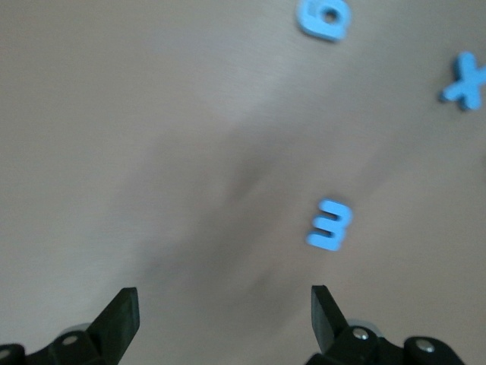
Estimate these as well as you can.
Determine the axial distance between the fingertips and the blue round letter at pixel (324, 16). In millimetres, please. 59 mm.
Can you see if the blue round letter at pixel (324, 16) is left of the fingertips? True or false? False.
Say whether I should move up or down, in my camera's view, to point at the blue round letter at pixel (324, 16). Up.
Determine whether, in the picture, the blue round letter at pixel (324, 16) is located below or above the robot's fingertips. Above.
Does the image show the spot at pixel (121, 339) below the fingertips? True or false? True.
